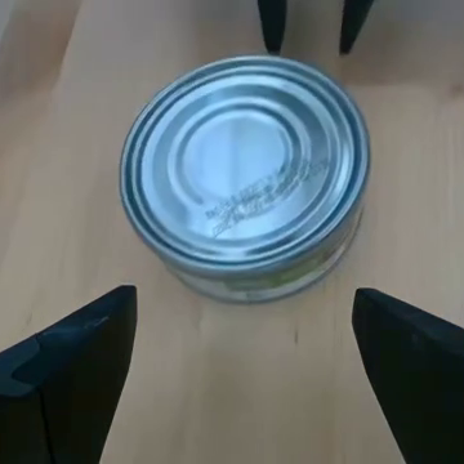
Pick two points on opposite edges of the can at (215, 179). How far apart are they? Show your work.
Actual span: about 7.5 cm
Edge pixels: (120, 179), (366, 179)
Span in the image = 366 - 120 = 246 px
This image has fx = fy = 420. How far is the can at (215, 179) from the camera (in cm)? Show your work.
Distance from the camera = focal length * actual span / span in the image = 420 * 7.5 / 246 = 12.8 cm
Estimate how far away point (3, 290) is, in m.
0.176
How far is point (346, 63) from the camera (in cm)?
18.0
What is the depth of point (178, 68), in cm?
20.0
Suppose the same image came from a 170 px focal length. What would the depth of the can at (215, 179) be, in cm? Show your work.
Distance from the camera = focal length * actual span / span in the image = 170 * 7.5 / 246 = 5.2 cm
